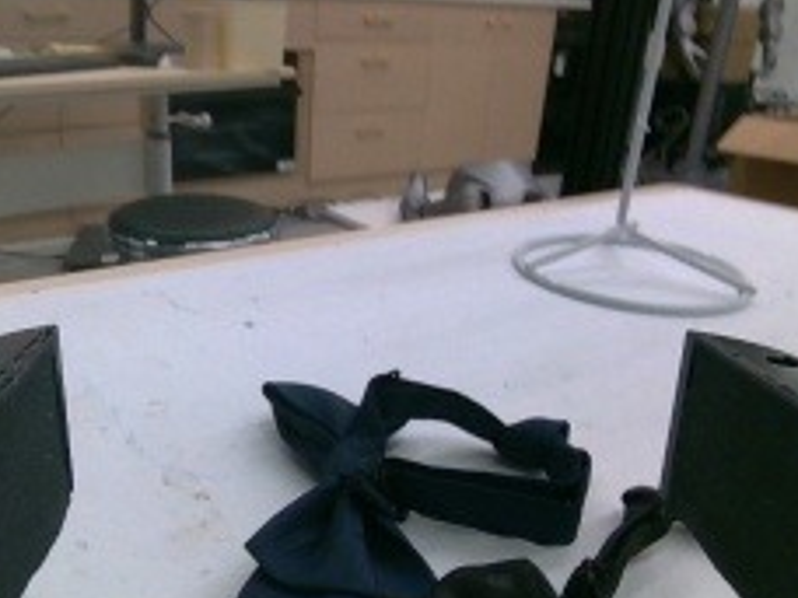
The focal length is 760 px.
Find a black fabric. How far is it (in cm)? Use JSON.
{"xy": [344, 578], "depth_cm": 19.2}
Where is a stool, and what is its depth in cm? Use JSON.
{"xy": [183, 222], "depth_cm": 132.3}
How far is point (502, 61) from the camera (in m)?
3.32
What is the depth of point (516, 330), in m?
0.38
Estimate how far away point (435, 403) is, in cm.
26.6
